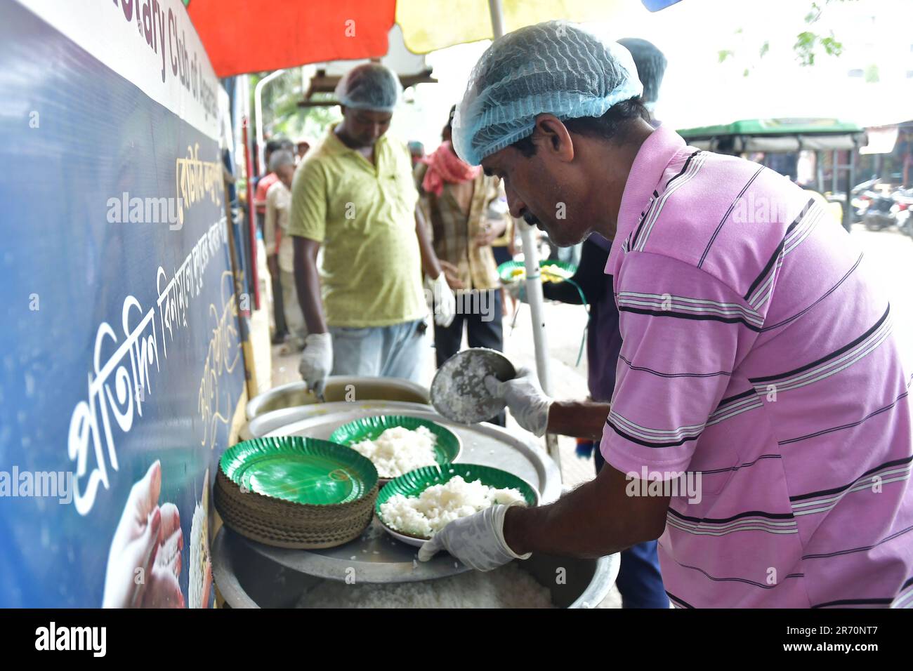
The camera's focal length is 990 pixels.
Camera-to-white latex glove at (474, 540) range? Answer in meters. Answer: 1.52 m
Is the metal serving scoop small enough across to fit a 0.07 m opening? Answer: no
How wide is the white latex glove at (474, 540), for grasping purposes? Answer in meters. Answer: 0.08 m
For this photo, is the green paper plate at (444, 475) or the black trousers at (477, 327) closer to the camera? Answer: the green paper plate
Length of the green paper plate at (444, 475) (longest side)? Answer in meters. Answer: 0.27 m
